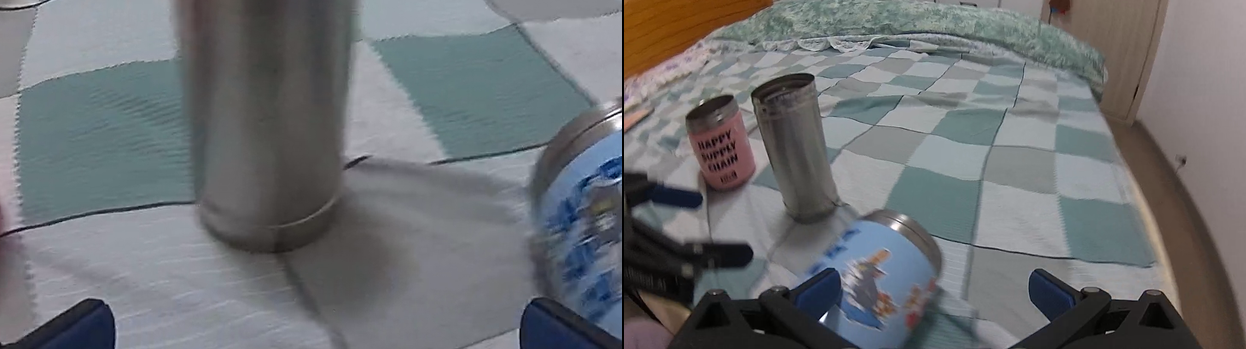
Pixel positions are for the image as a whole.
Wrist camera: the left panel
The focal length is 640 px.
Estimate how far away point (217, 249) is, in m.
0.252
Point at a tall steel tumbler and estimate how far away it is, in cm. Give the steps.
Position in the image: (267, 57)
Opposite edges: (177, 39), (354, 50)
Size in the image = sqrt((354 - 177)^2 + (50 - 39)^2) = 177 px
True size ≈ 5.8 cm
Depth = focal length * true size / size in the image = 640 * 5.8 / 177 = 21.0 cm
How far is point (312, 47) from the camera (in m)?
0.196
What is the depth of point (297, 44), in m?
0.192
